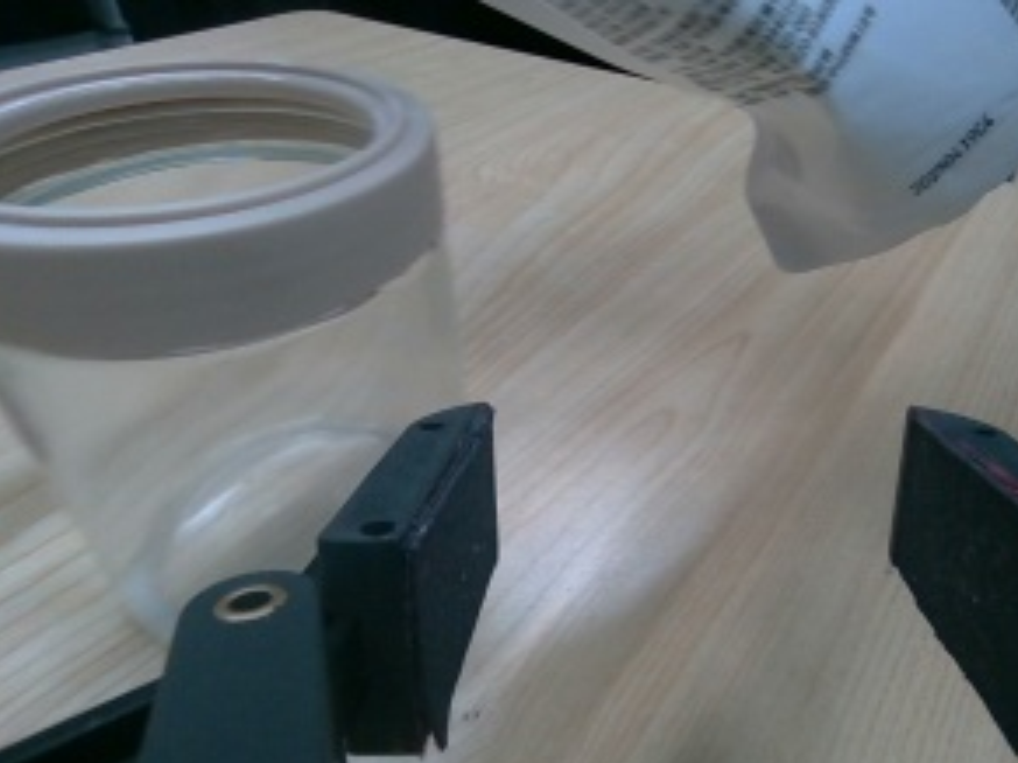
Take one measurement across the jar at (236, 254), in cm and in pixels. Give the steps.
Actual size ≈ 8.1 cm
Edges: (4, 412), (430, 123)
Size in pixels = √((430 - 4)² + (412 - 123)²) = 515 px
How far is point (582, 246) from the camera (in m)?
0.29
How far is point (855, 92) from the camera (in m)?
0.14
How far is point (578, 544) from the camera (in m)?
0.18
